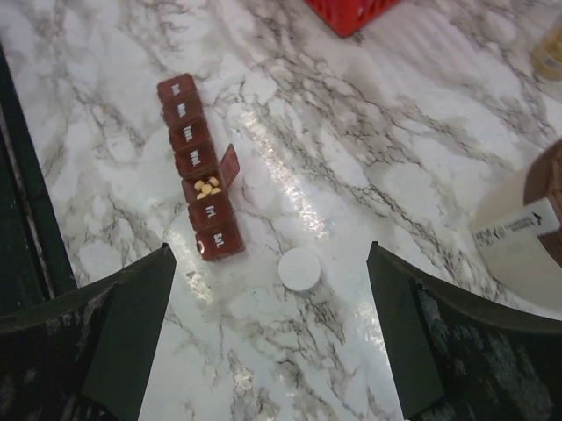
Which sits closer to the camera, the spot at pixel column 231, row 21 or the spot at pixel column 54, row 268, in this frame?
the spot at pixel column 54, row 268
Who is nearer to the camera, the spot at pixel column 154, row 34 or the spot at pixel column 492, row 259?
the spot at pixel column 492, row 259
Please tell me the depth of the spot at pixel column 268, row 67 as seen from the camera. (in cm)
roughly 38.0 cm
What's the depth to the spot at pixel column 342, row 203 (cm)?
roughly 33.1 cm
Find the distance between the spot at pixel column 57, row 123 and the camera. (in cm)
roughly 39.1 cm
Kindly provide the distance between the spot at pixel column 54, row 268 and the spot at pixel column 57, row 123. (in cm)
roughly 16.8 cm
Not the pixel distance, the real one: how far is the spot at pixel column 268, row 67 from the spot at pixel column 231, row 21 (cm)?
roughly 8.2 cm
